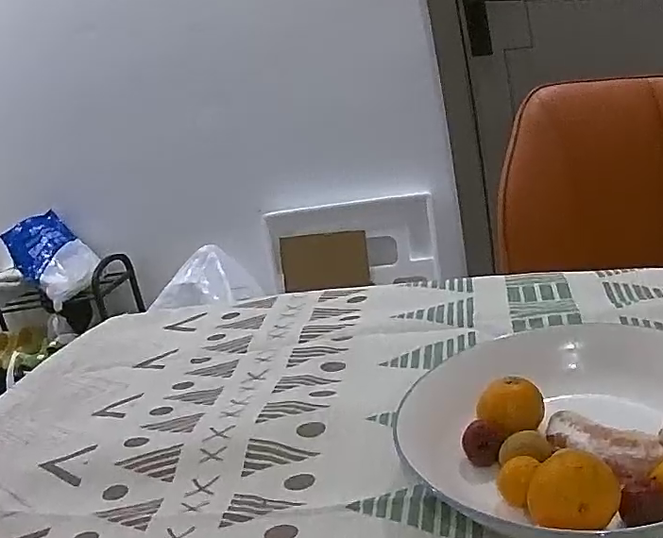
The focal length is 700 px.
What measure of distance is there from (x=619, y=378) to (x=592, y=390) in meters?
0.019

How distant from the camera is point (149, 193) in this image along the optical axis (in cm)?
205.3

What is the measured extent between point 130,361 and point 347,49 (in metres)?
1.352

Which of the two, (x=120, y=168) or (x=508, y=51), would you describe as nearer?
(x=508, y=51)

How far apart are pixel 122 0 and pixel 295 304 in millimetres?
1541

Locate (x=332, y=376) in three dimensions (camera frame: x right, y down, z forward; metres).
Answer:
(0.001, 0.079, 0.519)

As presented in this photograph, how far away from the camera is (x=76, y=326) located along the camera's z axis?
2093mm

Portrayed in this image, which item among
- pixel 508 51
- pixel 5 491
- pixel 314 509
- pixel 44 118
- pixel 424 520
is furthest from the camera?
pixel 44 118

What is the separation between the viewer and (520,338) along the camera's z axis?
44.2cm

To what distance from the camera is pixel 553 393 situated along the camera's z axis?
420 millimetres

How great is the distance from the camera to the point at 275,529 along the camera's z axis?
14.26 inches

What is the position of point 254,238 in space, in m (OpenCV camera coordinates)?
(-0.219, -0.090, 2.020)

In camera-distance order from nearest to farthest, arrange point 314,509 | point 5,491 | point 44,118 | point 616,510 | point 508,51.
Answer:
point 616,510
point 314,509
point 5,491
point 508,51
point 44,118

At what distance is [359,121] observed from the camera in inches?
72.71

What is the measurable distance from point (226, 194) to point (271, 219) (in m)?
0.162

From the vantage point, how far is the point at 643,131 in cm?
83.8

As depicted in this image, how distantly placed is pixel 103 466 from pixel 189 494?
0.078m

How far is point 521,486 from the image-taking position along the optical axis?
0.324 meters

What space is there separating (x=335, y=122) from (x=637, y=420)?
1.568 metres

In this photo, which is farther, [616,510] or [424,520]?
[424,520]

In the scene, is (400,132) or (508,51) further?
(400,132)

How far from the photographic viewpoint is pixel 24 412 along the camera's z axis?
1.874 feet

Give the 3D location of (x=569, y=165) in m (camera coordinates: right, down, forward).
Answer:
(0.286, -0.133, 0.823)
